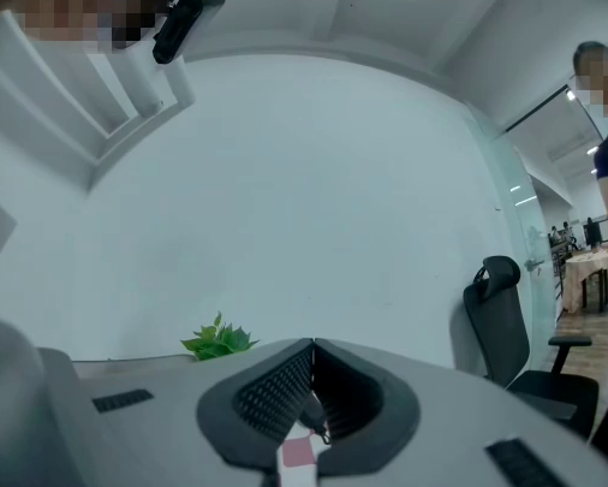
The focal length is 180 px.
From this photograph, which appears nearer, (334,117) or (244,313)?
(244,313)

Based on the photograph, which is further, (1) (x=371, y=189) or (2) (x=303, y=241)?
(1) (x=371, y=189)

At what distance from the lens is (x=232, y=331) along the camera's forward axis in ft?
1.606

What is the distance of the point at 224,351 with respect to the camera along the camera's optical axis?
0.396m

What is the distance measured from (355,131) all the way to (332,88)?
0.356m

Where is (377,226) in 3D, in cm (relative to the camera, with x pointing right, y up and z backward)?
(28.5, 6.6, -66.4)

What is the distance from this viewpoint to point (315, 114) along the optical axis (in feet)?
2.482

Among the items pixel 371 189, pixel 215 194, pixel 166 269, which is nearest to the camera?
pixel 166 269

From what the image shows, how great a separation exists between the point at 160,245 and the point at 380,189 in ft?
2.842

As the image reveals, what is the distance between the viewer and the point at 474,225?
0.759 m

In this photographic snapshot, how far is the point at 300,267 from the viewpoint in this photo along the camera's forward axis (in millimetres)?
590

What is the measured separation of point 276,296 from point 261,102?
34.09 inches

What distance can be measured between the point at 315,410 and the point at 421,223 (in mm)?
780

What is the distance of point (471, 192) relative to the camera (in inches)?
32.10

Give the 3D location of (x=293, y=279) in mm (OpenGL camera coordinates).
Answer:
(-34, -117, -579)

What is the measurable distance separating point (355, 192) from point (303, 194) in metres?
0.206

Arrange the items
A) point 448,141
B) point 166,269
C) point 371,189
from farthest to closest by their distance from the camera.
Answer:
point 448,141 > point 371,189 > point 166,269

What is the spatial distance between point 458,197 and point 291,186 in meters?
0.895

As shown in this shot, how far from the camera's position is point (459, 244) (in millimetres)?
712

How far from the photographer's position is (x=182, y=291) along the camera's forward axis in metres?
0.520

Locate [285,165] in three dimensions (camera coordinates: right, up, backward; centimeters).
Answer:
(-7.3, 30.2, -66.9)

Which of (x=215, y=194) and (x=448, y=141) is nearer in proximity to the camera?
(x=215, y=194)

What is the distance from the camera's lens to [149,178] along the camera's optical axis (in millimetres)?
584
